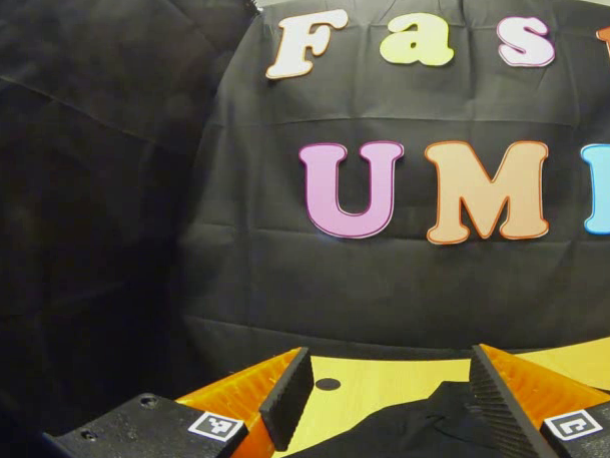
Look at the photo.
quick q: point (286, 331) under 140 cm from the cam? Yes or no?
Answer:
Yes
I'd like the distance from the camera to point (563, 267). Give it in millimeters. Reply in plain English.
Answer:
The depth of point (563, 267) is 622 mm.
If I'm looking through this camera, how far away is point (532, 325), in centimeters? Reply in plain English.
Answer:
The distance between the lens and point (532, 325) is 65.6 cm.
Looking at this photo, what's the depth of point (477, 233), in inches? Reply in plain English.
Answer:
Point (477, 233) has a depth from the camera of 28.0 in.
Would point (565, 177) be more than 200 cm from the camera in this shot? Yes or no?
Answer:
No
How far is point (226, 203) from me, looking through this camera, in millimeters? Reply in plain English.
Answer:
Point (226, 203) appears at a camera distance of 951 mm.
